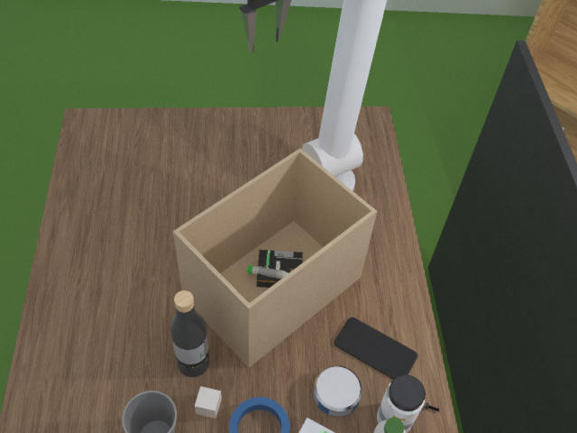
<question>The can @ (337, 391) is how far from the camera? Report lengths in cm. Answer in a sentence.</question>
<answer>The z-distance from the camera to the can @ (337, 391) is 117.2 centimetres.</answer>
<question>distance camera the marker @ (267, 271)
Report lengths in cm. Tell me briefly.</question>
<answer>The depth of the marker @ (267, 271) is 131.1 centimetres.</answer>
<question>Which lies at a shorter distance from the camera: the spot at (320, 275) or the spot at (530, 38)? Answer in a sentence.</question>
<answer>Comparing the spot at (320, 275) with the spot at (530, 38), the nearer to the camera is the spot at (320, 275).</answer>
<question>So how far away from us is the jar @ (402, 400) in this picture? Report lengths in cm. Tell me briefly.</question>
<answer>The jar @ (402, 400) sits 107.1 centimetres from the camera.</answer>
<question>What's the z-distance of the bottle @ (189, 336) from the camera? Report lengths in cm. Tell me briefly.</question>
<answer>The bottle @ (189, 336) is at a depth of 109.5 centimetres.</answer>
